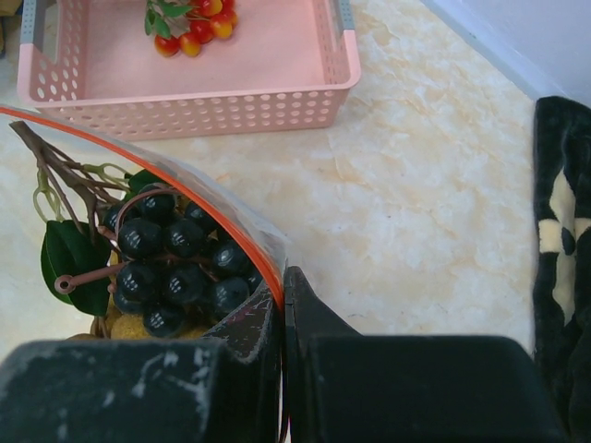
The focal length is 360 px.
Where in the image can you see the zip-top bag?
[235,226]

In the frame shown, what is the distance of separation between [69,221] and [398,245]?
295 millimetres

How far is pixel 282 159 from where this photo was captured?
389mm

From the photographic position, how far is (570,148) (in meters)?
0.404

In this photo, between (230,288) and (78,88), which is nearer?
(230,288)

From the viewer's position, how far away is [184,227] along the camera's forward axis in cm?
16.5

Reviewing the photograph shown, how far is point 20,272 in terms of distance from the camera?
0.338 m

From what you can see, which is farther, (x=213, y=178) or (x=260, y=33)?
(x=260, y=33)

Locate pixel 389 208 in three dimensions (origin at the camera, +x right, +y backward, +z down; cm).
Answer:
(9.9, -38.2, -1.7)

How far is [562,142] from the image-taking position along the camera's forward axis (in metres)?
0.402

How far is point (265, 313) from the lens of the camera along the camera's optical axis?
0.094 m

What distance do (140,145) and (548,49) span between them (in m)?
0.482

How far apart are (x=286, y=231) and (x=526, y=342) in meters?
0.261

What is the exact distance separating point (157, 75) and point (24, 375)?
43.4cm

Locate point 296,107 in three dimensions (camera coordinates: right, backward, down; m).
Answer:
(0.001, -0.349, -0.113)

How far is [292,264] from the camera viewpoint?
0.358 metres

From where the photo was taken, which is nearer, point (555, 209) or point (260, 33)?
point (555, 209)

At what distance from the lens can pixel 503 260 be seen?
37.4 cm
